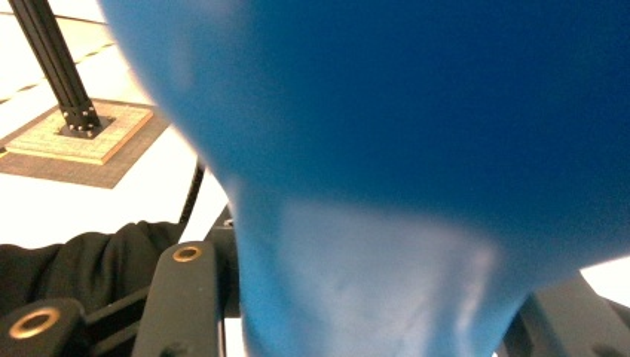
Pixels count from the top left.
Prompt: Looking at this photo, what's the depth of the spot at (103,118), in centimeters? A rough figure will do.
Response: Depth: 157 cm.

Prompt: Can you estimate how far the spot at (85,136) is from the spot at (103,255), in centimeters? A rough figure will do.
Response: ~141 cm

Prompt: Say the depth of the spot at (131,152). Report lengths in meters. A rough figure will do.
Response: 1.41 m.

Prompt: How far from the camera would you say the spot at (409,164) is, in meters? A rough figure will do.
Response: It's roughly 0.05 m from the lens.

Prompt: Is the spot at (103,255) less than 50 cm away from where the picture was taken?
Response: Yes.

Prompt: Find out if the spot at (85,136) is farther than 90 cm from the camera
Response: Yes.

